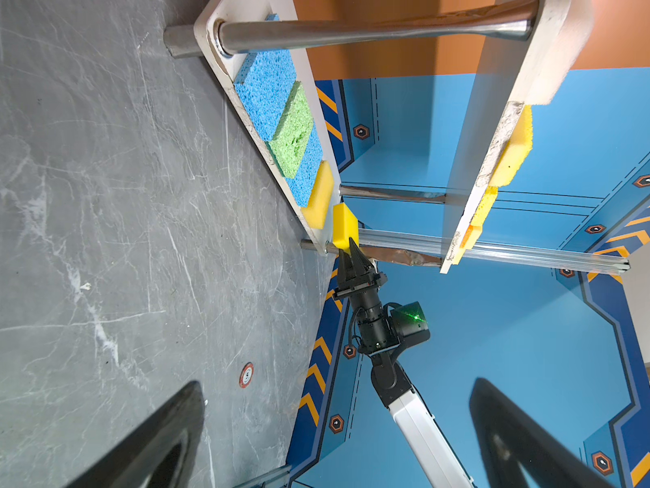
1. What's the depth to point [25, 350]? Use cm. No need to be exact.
22 centimeters
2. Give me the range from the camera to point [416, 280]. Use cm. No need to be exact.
98 centimeters
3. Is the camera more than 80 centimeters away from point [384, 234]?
yes
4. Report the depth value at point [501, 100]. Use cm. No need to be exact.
24 centimeters
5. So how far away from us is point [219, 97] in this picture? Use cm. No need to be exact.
37 centimeters
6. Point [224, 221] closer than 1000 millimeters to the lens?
yes
